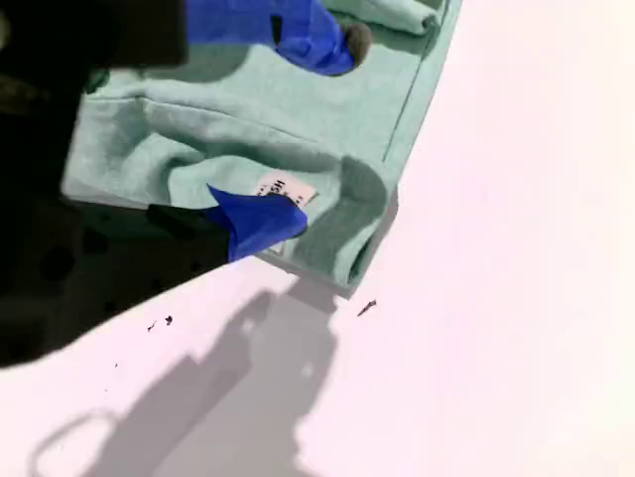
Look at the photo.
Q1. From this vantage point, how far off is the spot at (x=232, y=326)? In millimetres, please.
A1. Roughly 151 millimetres from the viewpoint.

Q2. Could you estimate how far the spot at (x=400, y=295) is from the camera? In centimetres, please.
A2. 14.3 centimetres, roughly.

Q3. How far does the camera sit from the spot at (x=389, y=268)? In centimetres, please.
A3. Estimated at 14.7 centimetres.

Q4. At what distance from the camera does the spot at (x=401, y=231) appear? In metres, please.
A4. Around 0.151 metres.

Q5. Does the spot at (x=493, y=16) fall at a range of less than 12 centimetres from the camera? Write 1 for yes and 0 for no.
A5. 0

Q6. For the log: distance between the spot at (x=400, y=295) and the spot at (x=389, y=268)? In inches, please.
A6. Looks like 0.4 inches.

